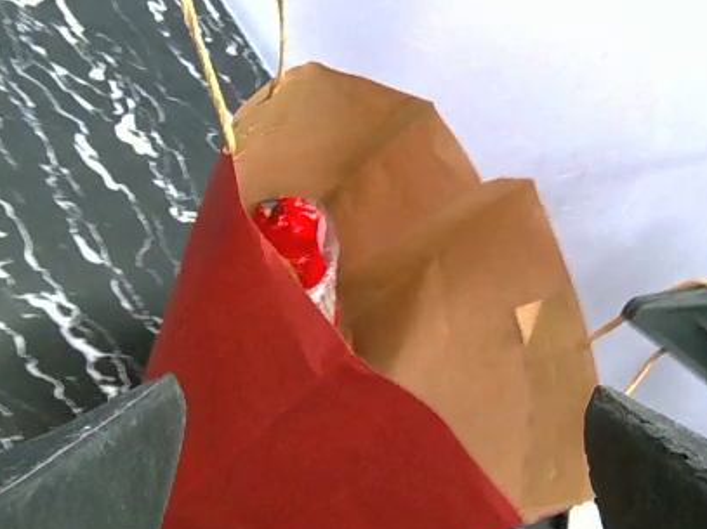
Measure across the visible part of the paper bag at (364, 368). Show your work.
True span: about 23.8 cm
Edge pixels: (152, 359), (594, 378)
Span in the image = sqrt((594 - 152)^2 + (378 - 359)^2) = 442 px
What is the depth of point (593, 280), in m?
0.765
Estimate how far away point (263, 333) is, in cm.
28.4
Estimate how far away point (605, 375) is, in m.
0.815
